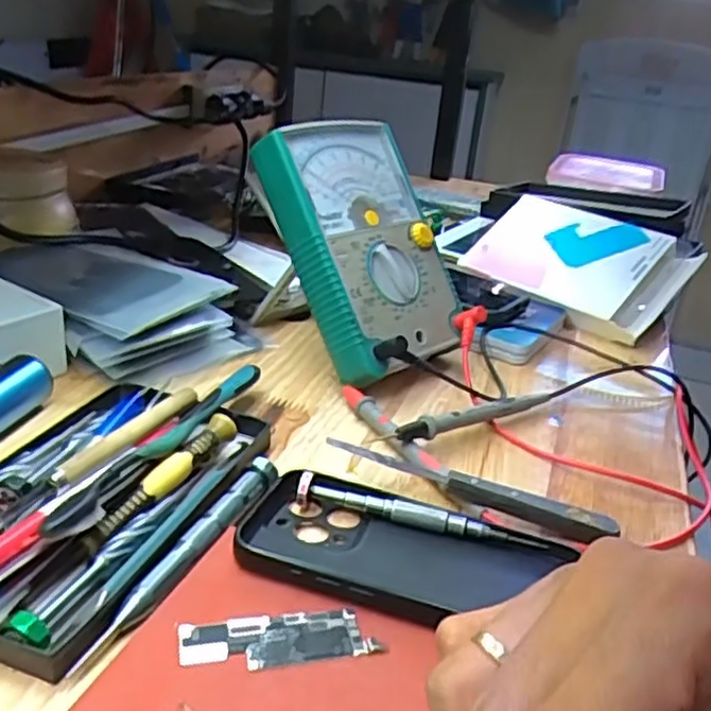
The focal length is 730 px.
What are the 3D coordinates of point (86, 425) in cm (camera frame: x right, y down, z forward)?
(-13.6, 3.5, 36.9)

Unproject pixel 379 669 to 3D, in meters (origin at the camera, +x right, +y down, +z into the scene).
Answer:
(0.009, 0.114, 0.264)

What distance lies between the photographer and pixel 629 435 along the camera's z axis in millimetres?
460

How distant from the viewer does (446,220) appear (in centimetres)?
83.7

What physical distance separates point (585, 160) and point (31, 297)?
0.68 meters

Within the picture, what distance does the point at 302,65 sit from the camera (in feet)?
5.82

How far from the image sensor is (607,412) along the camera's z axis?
0.49 m

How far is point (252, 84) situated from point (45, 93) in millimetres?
436

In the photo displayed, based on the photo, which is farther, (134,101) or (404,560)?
(134,101)

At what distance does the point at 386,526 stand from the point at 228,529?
7.4 cm

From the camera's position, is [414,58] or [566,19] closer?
[414,58]

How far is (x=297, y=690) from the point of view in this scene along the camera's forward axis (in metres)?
0.25

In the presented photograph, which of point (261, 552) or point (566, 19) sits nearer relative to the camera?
point (261, 552)

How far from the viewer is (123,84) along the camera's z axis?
73.1 centimetres

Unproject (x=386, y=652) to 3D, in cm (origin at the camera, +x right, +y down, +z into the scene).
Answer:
(1.2, 11.0, 27.1)

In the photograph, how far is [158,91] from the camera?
815 mm

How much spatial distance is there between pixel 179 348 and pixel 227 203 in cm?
39.3

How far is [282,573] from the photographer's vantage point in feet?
0.97

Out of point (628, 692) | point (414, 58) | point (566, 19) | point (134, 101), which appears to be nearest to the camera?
point (628, 692)

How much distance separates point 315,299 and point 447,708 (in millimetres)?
299

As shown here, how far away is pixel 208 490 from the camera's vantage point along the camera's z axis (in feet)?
1.14

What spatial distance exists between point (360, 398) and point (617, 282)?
311 millimetres

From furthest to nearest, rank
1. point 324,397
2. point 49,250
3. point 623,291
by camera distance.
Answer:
1. point 623,291
2. point 49,250
3. point 324,397
